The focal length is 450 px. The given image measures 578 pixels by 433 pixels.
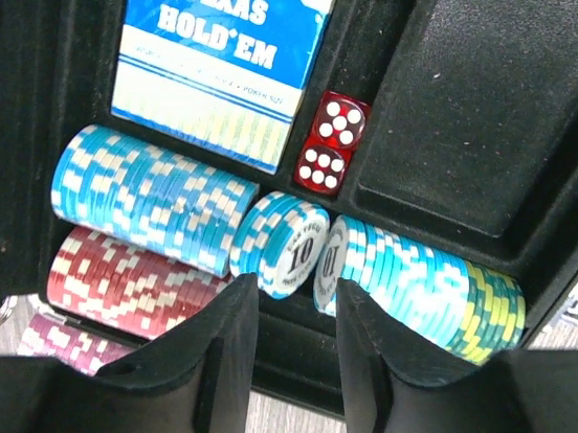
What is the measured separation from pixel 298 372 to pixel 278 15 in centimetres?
15.5

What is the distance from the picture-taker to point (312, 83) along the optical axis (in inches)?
6.40

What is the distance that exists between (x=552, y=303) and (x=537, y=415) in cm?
15.5

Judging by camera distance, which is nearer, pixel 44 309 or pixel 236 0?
pixel 236 0

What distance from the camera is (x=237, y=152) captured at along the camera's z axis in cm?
16.8

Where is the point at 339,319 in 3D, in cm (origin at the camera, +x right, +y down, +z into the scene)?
(1.4, 2.9, 12.6)

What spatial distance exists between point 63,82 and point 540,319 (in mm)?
190

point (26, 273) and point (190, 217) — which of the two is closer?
point (190, 217)

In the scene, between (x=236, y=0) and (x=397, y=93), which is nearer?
(x=236, y=0)

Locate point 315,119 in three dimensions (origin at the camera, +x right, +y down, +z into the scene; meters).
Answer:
(0.010, -0.034, 0.161)

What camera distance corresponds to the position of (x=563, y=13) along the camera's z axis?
152 millimetres

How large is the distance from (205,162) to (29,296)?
10.6cm

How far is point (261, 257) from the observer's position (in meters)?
0.164

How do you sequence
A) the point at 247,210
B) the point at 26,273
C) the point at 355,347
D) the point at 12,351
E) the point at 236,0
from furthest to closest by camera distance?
the point at 12,351
the point at 26,273
the point at 247,210
the point at 236,0
the point at 355,347

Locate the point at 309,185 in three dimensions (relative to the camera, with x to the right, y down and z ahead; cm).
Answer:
(0.8, -1.1, 16.8)

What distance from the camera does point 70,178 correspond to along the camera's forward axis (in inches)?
6.34

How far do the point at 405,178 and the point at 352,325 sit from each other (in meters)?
0.099

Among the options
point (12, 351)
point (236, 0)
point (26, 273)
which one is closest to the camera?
point (236, 0)

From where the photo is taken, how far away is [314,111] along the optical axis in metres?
0.167

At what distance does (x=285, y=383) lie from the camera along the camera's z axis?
0.211 metres

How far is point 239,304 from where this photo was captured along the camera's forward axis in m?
0.112

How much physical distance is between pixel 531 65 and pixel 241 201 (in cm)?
11.5

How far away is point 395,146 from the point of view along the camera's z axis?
0.589 feet
